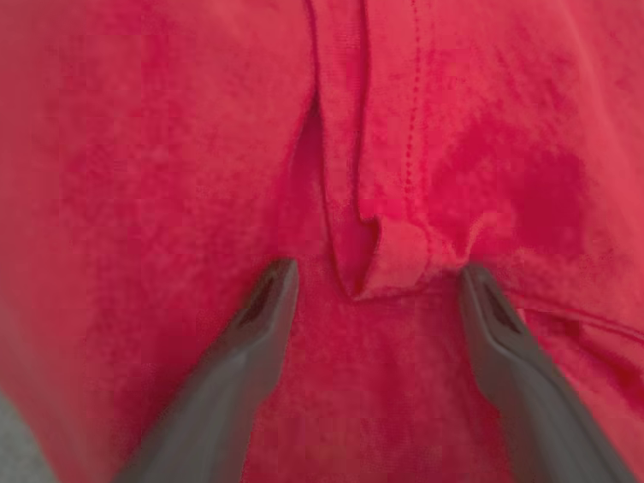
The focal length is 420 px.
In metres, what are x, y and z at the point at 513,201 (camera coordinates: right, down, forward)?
(0.047, -0.010, 0.100)

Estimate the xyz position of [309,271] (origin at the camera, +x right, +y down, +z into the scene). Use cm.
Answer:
(-0.3, 0.7, 10.2)

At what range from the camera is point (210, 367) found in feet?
0.246

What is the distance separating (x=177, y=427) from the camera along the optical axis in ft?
0.220

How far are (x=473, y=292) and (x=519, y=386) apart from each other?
0.025m

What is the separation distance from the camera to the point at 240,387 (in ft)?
0.243

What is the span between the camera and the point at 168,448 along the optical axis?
65 mm

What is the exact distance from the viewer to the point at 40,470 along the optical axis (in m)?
0.098

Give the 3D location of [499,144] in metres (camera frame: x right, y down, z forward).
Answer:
(0.044, -0.024, 0.100)

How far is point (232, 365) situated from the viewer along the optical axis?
0.075 metres

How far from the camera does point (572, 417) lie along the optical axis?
0.064 m

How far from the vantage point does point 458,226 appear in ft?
0.327

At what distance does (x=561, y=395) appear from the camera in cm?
6.8
